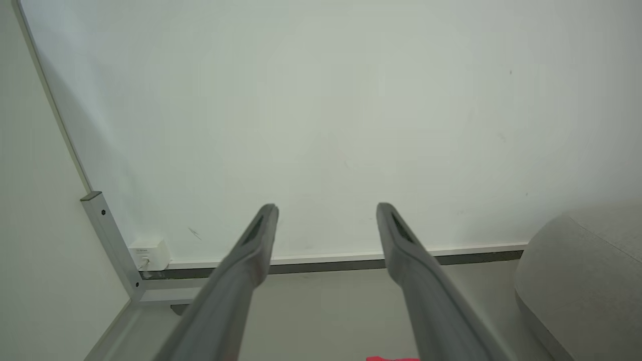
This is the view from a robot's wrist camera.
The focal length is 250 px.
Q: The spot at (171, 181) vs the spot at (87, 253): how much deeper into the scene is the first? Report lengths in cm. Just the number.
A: 15.7
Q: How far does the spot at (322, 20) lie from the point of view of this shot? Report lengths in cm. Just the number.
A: 53.1
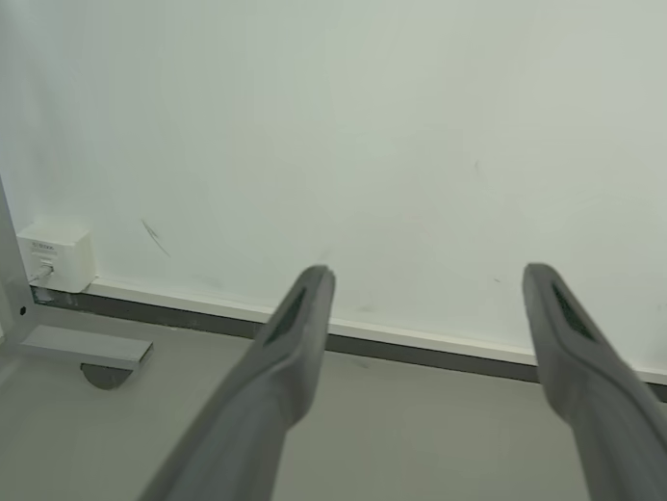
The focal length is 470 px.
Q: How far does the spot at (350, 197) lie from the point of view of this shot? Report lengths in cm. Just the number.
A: 69.1
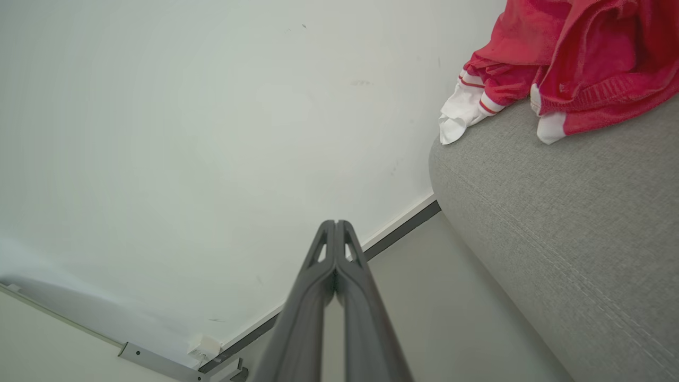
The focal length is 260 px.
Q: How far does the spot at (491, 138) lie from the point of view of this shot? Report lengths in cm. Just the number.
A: 30.1
